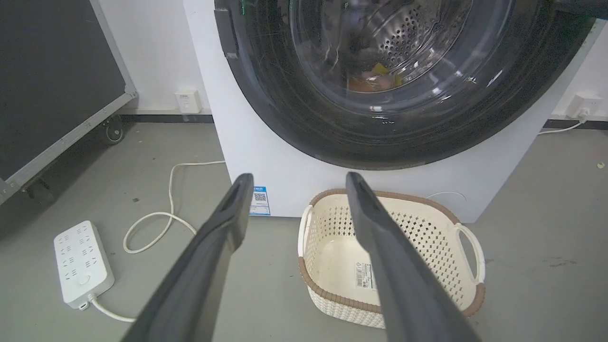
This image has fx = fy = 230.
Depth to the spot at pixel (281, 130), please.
The camera is 410 mm from the spot at pixel (281, 130).
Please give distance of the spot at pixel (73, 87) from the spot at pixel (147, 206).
It's about 485 mm.
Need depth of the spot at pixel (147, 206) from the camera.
I'd say 710 mm.
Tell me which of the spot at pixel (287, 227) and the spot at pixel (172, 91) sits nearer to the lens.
Looks like the spot at pixel (287, 227).
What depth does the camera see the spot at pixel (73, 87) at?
Depth: 738 mm.
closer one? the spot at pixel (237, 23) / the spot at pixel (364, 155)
The spot at pixel (237, 23) is the nearer one.
